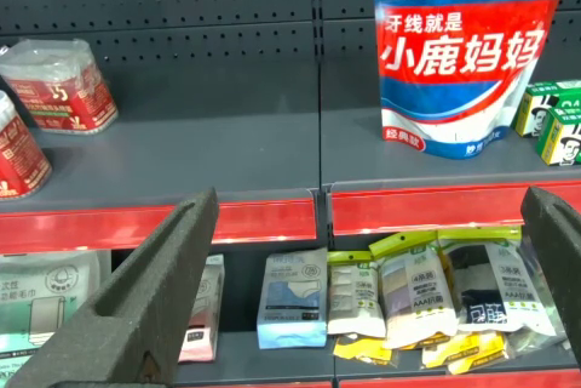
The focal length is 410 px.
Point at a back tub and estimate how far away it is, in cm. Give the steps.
Pixel: (56, 80)
Edges: (21, 102), (97, 67)
Span in the image = sqrt((97 - 21)^2 + (102 - 67)^2) = 84 px
Actual span ≈ 9.1 cm
Distance from the camera = focal length * actual span / span in the image = 410 * 9.1 / 84 = 44.4 cm
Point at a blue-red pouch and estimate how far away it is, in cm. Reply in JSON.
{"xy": [466, 69], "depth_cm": 34.0}
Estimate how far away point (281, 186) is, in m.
0.38
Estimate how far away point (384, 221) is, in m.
0.37
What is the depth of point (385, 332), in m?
0.69
